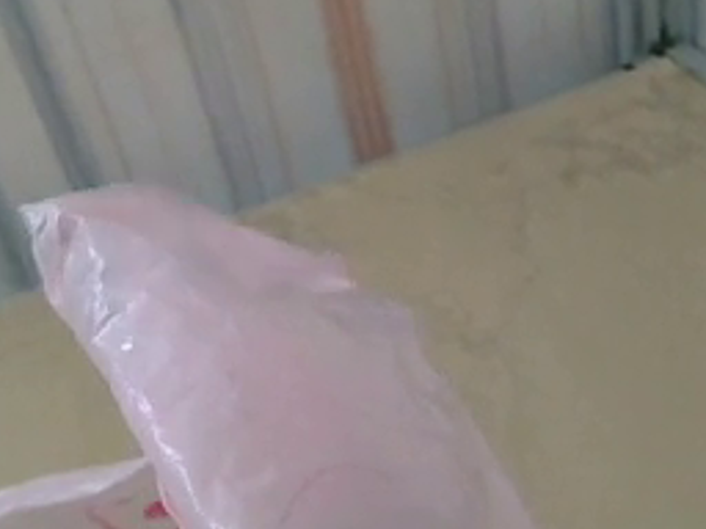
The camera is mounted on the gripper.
Input: The spot at column 478, row 177 is how far from the camera? Answer in a sentence.
Output: The picture puts the spot at column 478, row 177 at a depth of 777 mm.
Input: the spot at column 685, row 334 further than 300 mm from cam
Reply YES or NO.
Output: YES
Input: Relative to the camera, is the spot at column 522, row 4 farther off than the spot at column 437, row 260? Reply YES or NO.
Output: YES
Input: Distance from the spot at column 522, row 4 to the spot at column 552, row 166? Answer in a sentence.
Output: Measured point to point, the spot at column 552, row 166 and the spot at column 522, row 4 are 164 mm apart.
Input: Depth reading at the spot at column 539, row 196? Answer in a sentence.
Output: The distance from the camera to the spot at column 539, row 196 is 748 mm.
Input: Length of the straight line joining the spot at column 39, row 4 and the spot at column 539, row 196? Answer in a sentence.
Output: Taking depth into account, the spot at column 39, row 4 and the spot at column 539, row 196 are 368 mm apart.
